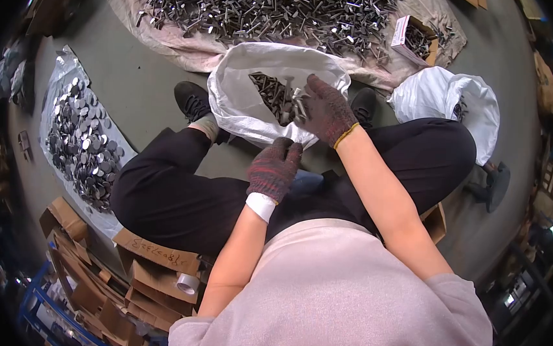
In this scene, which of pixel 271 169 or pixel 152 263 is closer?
pixel 271 169

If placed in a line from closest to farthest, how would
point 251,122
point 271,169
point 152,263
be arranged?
point 271,169
point 251,122
point 152,263

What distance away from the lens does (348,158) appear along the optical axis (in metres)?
0.303

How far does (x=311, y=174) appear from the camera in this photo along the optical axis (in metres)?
0.511

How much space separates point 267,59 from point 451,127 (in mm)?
366

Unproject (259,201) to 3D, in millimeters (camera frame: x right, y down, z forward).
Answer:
(-27, 47, 323)

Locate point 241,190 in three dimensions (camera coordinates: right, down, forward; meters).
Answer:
(-0.068, 0.035, 0.380)

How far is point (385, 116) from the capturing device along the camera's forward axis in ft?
1.945

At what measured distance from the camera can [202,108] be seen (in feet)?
1.641

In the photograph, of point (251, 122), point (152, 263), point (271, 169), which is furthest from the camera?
point (152, 263)

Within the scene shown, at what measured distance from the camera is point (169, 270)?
27.32 inches

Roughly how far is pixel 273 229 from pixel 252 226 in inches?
1.99

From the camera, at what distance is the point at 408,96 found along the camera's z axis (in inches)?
19.95

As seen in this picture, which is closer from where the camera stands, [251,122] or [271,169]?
[271,169]

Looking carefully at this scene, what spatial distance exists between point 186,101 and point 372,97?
0.568 metres

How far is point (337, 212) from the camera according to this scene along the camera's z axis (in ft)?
1.181

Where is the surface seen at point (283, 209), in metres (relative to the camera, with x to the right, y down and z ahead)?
(0.012, 0.069, 0.373)

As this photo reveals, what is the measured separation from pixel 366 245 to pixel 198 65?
61.9 centimetres

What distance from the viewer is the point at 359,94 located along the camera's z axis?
538 millimetres

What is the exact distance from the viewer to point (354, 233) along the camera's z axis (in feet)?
0.977

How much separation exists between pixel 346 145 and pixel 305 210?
0.480ft

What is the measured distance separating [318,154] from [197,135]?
1.231 ft
